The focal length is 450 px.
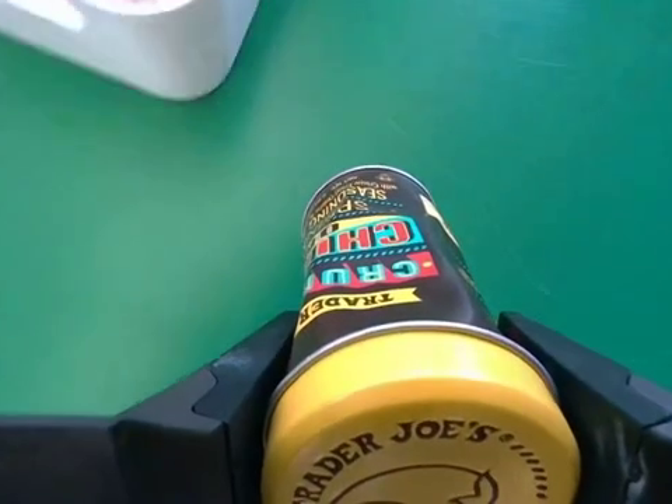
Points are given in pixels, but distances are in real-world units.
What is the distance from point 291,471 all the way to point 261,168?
165 millimetres

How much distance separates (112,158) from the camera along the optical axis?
0.199 metres

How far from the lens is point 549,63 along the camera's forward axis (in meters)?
0.240

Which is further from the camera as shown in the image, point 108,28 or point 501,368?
point 108,28

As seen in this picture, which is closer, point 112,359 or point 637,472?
point 637,472

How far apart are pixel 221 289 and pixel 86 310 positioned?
56mm

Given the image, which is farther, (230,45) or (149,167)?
(149,167)

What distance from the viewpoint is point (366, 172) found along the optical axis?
146 millimetres

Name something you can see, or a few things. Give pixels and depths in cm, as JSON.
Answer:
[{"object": "yellow-lidded spice jar", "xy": [378, 273], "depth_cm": 8.7}]

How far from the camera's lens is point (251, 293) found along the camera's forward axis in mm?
203

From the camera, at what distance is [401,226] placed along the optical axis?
10.6 cm

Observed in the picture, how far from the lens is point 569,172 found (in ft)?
0.775

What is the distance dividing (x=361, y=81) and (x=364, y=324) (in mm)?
176

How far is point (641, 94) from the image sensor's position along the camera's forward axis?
248mm

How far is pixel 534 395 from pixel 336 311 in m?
0.034

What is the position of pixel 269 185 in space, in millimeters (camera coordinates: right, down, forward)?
(-30, -30, 209)

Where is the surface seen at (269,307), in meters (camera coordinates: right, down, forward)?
(-0.030, 0.025, 0.204)

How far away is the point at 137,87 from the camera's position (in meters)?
0.200
